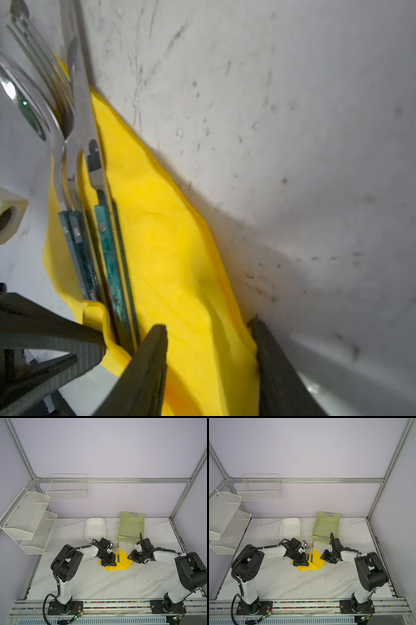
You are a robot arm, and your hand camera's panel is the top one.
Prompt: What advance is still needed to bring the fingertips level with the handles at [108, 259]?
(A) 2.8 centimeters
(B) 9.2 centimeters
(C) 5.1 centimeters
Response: C

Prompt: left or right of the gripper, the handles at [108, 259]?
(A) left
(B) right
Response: A

